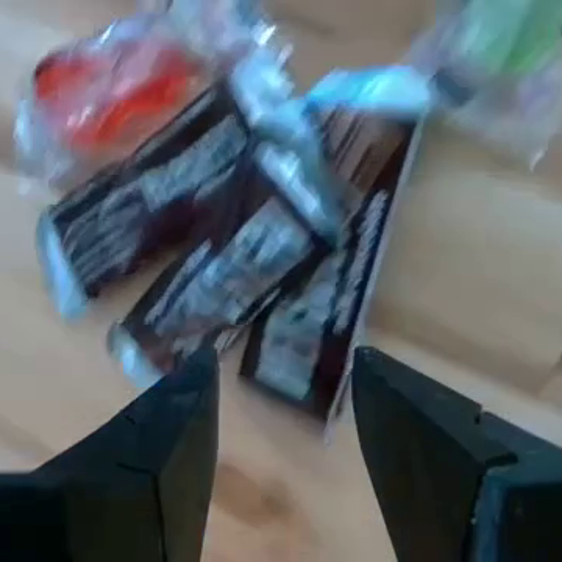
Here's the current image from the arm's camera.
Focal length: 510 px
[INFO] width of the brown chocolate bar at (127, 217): 1.1 in
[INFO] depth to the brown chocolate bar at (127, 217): 5.2 in
